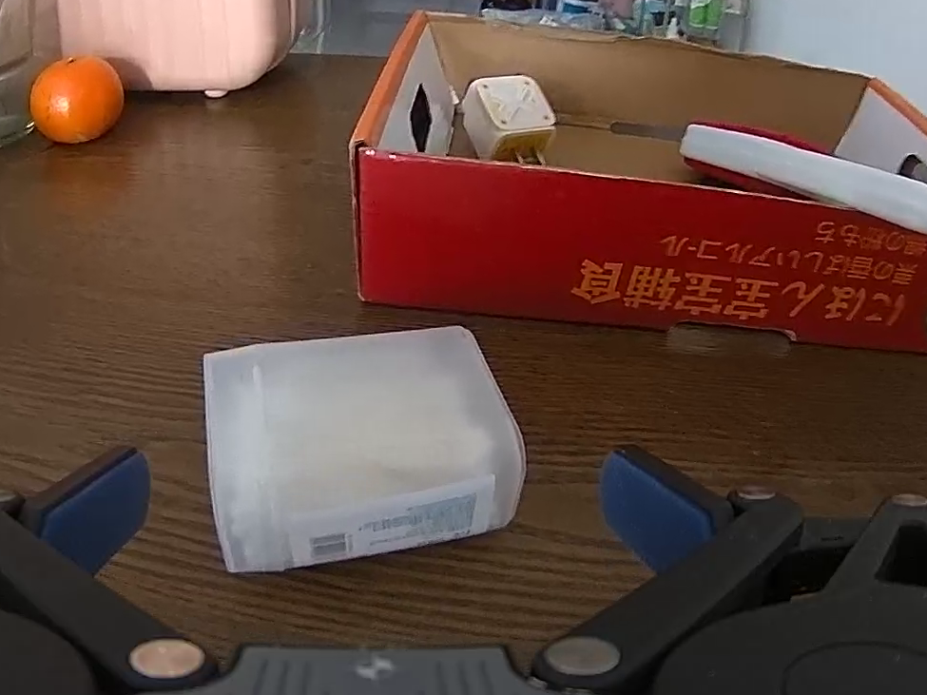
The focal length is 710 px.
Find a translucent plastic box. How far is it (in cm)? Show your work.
Pixel: (373, 443)
Endpoints: (208, 467), (513, 417)
Apparent size = √((513 − 208)² + (467 − 417)²) = 309 px
Real size ≈ 8.3 cm
Distance from the camera = focal length × real size / apparent size = 710 × 8.3 / 309 = 19.1 cm
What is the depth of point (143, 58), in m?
0.478
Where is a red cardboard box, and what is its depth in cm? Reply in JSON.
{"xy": [610, 233], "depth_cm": 25.6}
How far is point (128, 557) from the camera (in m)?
0.194
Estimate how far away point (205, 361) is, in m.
0.206
